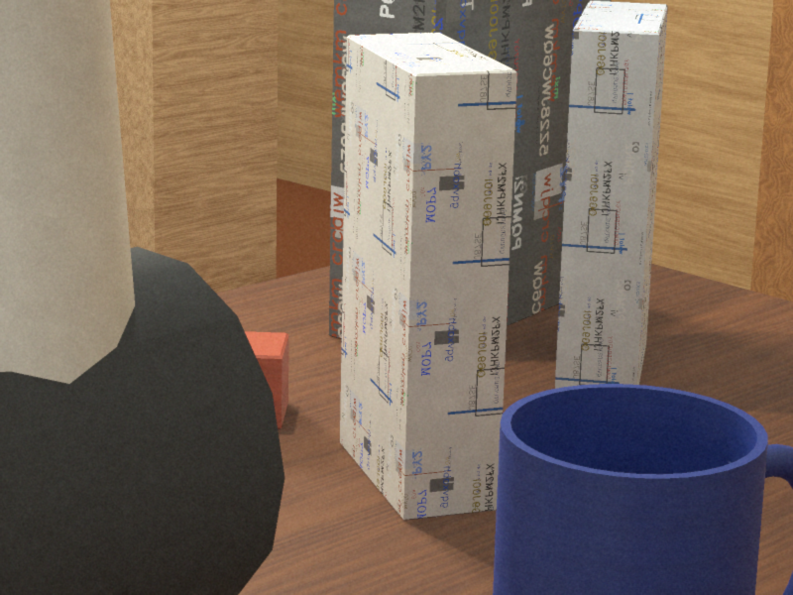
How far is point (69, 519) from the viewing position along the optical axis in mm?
424

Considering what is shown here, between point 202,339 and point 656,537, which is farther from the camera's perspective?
point 656,537

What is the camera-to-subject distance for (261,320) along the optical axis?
39.65 inches

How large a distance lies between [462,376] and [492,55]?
0.781 feet

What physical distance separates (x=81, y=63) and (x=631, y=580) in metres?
0.222

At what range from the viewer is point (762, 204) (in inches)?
123.36

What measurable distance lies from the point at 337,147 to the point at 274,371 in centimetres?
14.8

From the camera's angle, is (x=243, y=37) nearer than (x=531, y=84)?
No

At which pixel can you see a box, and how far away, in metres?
(610,192), 0.879 metres

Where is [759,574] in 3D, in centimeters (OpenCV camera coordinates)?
(13.2, 10.1, 73.1)

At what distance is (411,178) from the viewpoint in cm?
73.1

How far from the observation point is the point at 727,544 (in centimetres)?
55.7

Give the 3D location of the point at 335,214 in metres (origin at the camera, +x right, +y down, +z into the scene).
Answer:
(-0.029, -0.040, 0.965)

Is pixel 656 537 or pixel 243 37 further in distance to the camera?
pixel 243 37

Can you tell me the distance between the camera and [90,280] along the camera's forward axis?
0.434 meters

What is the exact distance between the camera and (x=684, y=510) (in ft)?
1.794

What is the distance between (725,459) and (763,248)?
259.4 centimetres

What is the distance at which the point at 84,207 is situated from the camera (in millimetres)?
431
